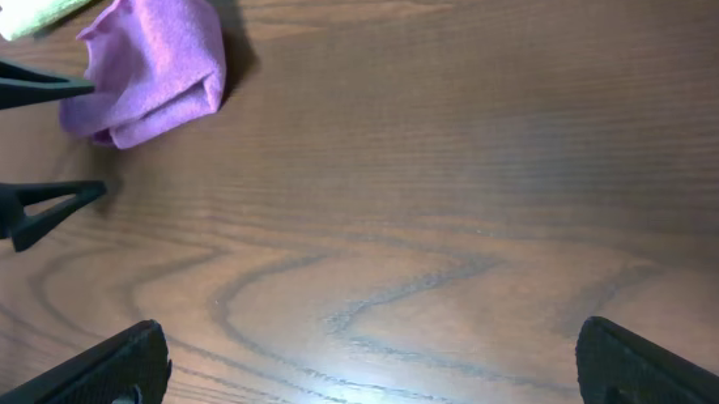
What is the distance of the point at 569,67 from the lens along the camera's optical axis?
260 millimetres

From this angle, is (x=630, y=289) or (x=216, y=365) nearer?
(x=630, y=289)

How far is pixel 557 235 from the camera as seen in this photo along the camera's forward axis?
0.790 feet

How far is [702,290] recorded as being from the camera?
0.210m

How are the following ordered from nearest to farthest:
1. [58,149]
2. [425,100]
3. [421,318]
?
[421,318]
[425,100]
[58,149]

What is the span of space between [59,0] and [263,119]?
293mm

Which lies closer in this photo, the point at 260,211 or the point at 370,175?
the point at 370,175

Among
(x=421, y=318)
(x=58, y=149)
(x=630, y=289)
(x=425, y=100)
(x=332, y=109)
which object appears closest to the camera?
(x=630, y=289)

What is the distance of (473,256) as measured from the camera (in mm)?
255

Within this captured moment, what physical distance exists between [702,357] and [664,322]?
0.83 inches

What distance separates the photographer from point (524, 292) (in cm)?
24.0

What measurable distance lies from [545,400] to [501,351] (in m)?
0.032

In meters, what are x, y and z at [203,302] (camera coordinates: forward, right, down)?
(0.319, -0.117, 0.075)

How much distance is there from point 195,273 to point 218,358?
0.067 metres

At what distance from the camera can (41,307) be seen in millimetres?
382

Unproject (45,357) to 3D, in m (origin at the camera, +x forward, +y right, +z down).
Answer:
(0.367, -0.271, 0.134)

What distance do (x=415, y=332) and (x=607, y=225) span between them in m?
0.126

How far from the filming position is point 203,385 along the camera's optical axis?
304mm

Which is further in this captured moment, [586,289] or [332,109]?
[332,109]

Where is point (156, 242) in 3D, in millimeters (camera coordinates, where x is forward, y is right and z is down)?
(351, -167, 33)

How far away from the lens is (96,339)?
1.150ft

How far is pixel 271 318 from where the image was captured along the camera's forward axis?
0.970ft

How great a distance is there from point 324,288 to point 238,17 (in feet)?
0.836
